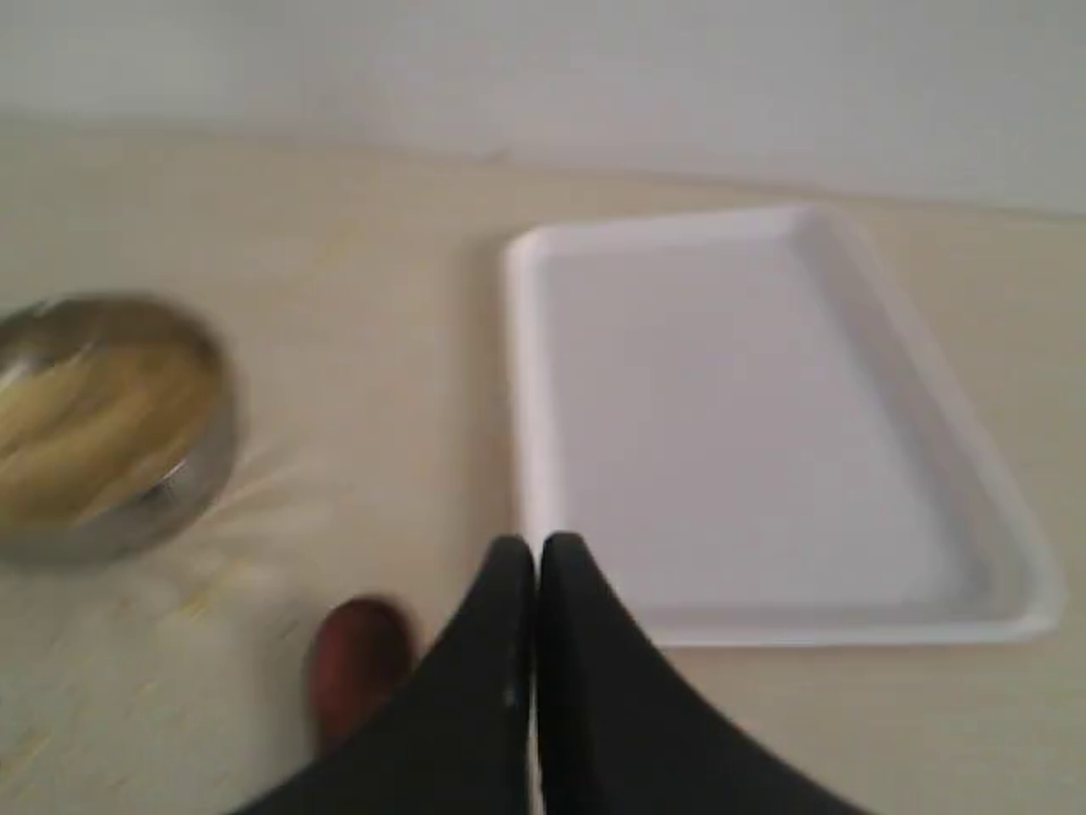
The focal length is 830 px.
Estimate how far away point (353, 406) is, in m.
0.418
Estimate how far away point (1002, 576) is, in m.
0.329
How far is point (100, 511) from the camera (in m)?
0.299
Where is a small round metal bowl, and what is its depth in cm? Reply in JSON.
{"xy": [51, 331], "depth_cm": 38.4}
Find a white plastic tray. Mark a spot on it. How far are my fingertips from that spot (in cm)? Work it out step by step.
Where the fingertips would meet: at (535, 595), depth ≈ 12.0 cm
White plastic tray: at (740, 415), depth ≈ 39.9 cm
Ahead = object depth - fingertip depth = 39.9 - 12.0 = 27.9 cm
Right of the fingertips ≈ 9.7 cm
Down from the fingertips ≈ -1.2 cm
Total distance = sqrt(ahead^2 + right^2 + down^2) = sqrt(27.9^2 + 9.7^2 + (-1.2)^2) = 29.6 cm
